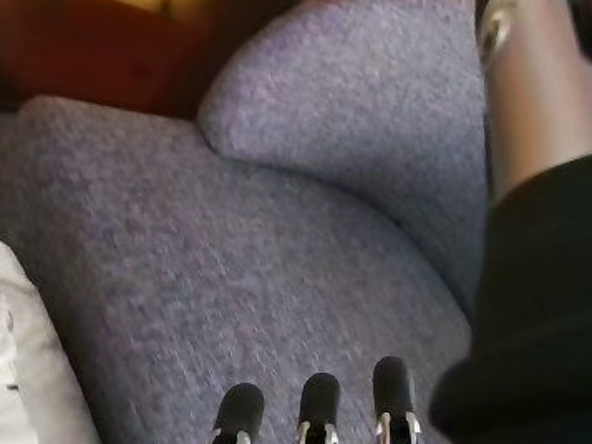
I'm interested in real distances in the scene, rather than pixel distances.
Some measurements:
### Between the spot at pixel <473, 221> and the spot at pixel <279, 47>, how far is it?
42.5 centimetres

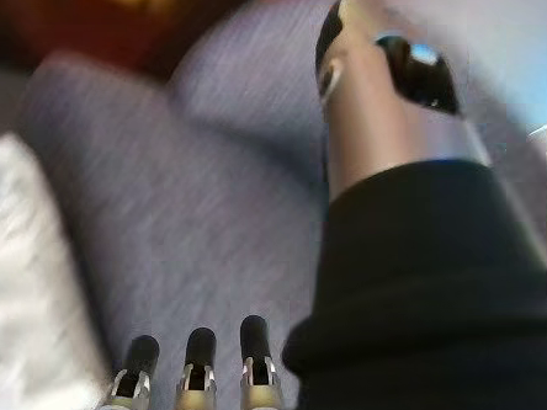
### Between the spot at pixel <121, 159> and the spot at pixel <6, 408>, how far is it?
26.2 centimetres

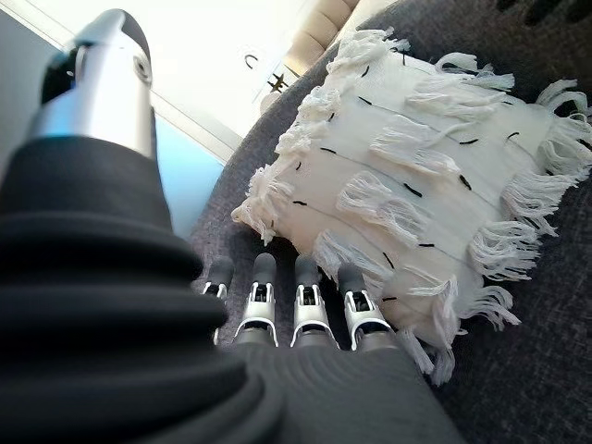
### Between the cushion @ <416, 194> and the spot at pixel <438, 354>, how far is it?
21.4 centimetres

